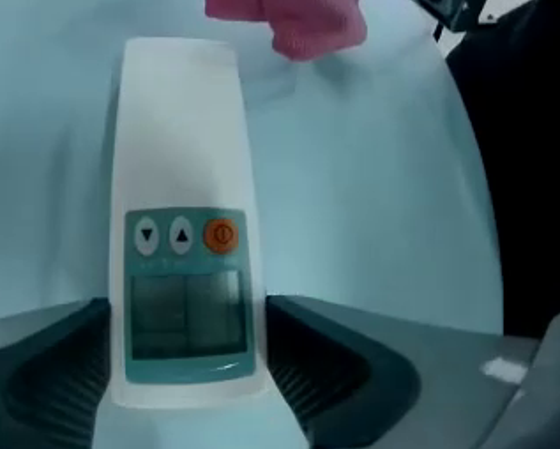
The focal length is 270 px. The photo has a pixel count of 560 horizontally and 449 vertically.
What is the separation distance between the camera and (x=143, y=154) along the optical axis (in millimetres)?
85

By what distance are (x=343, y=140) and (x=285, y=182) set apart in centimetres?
4.3

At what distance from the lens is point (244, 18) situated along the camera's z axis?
0.088 m

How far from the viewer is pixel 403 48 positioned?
0.583 feet

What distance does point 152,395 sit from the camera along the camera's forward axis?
0.076 meters

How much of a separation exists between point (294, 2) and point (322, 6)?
0.012 metres

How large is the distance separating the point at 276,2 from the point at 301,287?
0.117 meters

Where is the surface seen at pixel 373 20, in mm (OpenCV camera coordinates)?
(82, -146, 172)

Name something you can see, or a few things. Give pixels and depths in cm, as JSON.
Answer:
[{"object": "remote", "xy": [182, 165], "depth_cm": 9.0}]

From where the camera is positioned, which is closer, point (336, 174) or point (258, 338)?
point (258, 338)

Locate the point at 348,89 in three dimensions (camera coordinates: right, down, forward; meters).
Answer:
(0.044, -0.076, 0.149)

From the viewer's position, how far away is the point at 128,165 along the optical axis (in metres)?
0.083

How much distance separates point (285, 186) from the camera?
12.5 centimetres

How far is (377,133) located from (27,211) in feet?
0.599

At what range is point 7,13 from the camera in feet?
0.233

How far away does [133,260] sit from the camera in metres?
0.080

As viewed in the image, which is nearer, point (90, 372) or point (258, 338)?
point (90, 372)
